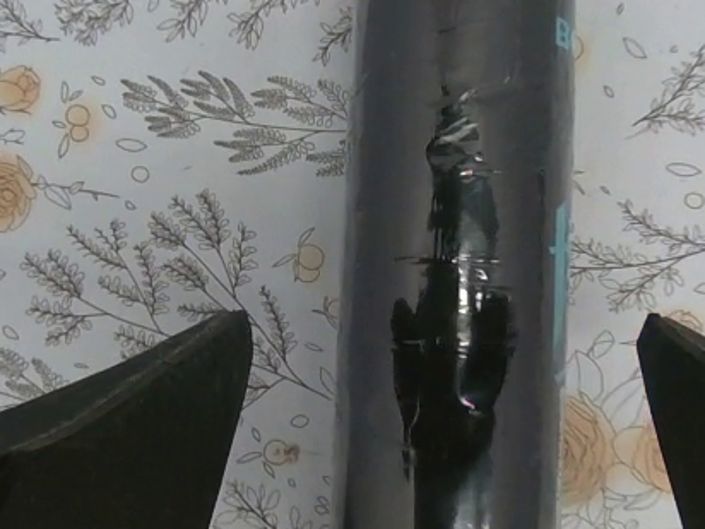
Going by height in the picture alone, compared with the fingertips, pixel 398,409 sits lower.
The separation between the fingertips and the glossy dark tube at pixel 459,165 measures 0.041 m.
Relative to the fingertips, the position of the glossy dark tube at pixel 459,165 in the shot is higher.
